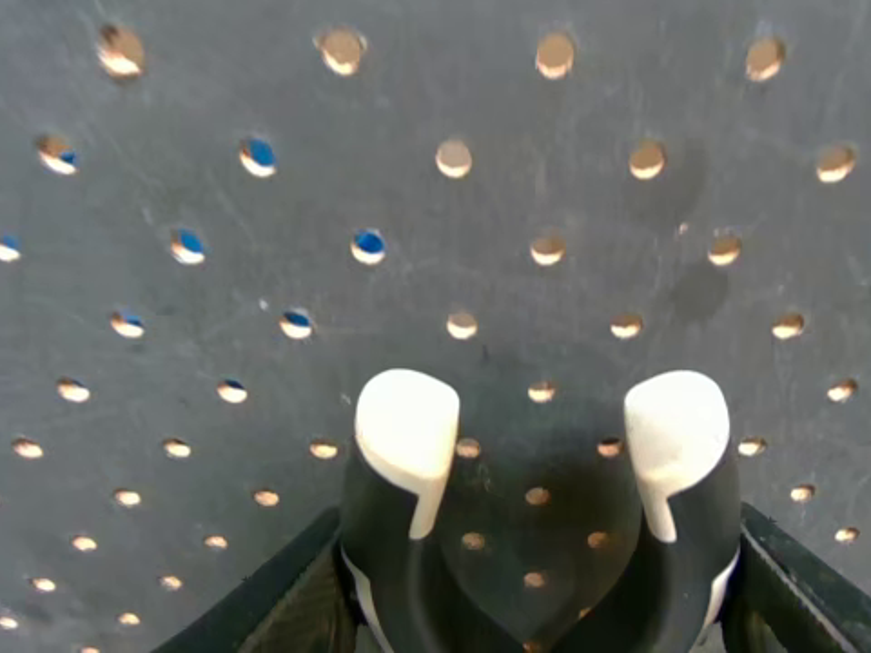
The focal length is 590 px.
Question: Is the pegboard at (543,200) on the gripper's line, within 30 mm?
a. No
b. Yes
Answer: a

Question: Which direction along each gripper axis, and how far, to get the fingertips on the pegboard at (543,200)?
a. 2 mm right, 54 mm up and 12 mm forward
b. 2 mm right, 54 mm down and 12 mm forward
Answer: a

